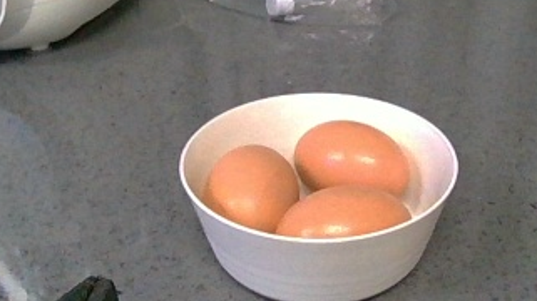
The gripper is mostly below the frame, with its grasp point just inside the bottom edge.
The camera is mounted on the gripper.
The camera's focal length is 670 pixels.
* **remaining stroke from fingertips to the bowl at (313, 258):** 12 cm
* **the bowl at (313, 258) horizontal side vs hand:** left
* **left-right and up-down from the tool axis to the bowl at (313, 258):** left by 1 cm, down by 9 cm
